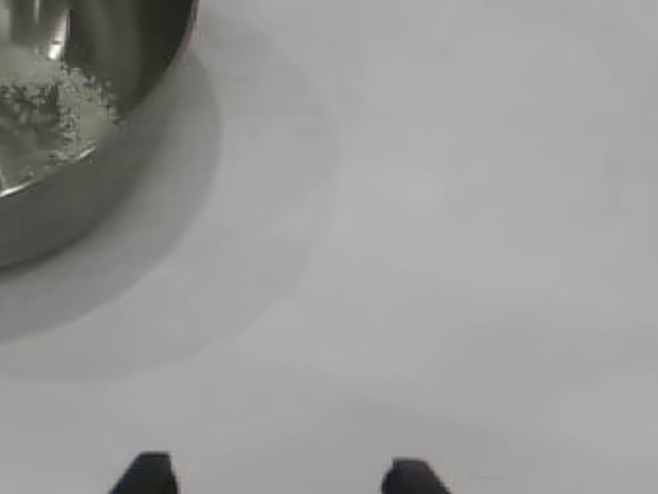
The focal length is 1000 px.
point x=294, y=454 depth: 341 mm
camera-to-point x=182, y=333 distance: 368 mm
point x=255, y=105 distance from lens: 437 mm
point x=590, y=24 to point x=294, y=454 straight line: 253 mm
